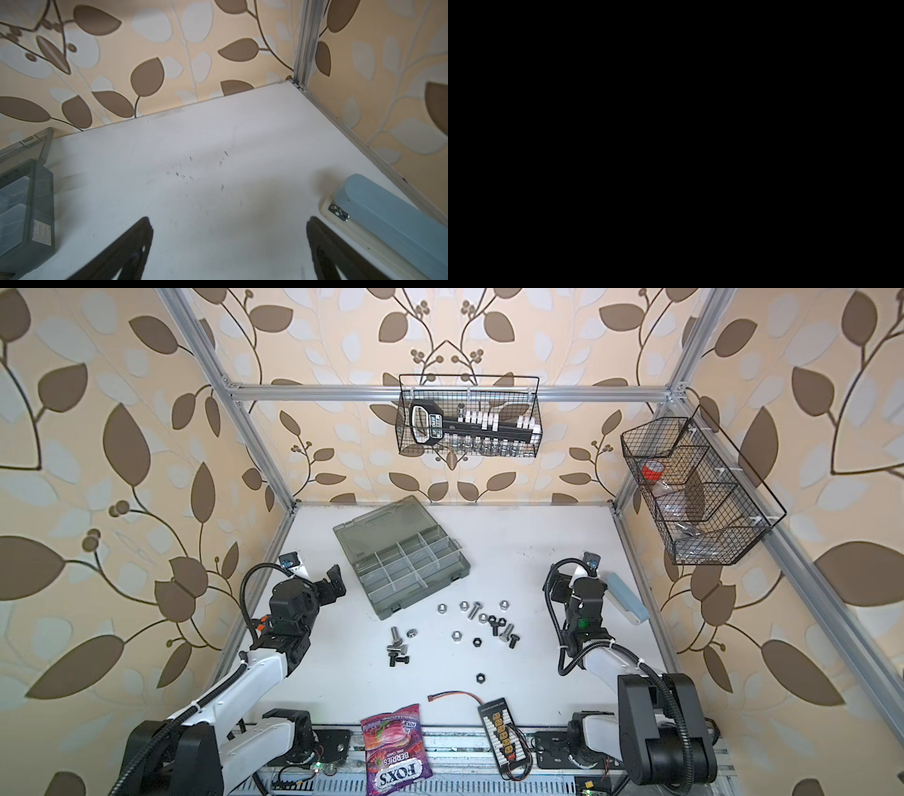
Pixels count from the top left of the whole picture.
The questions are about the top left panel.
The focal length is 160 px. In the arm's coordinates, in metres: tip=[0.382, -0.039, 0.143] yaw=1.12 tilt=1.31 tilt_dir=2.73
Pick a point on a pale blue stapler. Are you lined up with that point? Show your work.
Pale blue stapler: at (388, 212)
Spot straight below the gripper: (246, 273)
Error right in the image ≈ 0.145 m
Error up in the image ≈ 0.031 m
Image right, in the arm's axes = (cos(yaw), sin(yaw)) = (cos(1.12), sin(1.12)) = (0.436, 0.900)
Image up, in the arm's axes = (-sin(yaw), cos(yaw)) = (-0.900, 0.436)
Move = error right * image right + error up * image up = 0.145 * (0.436, 0.900) + 0.031 * (-0.900, 0.436) = (0.035, 0.144) m
Goal = tip + move = (0.382, -0.039) + (0.035, 0.144) = (0.417, 0.105) m
Length of the move = sqrt(0.035^2 + 0.144^2) = 0.148 m
Lined up (within 0.02 m)? 0.148 >= 0.02, so no
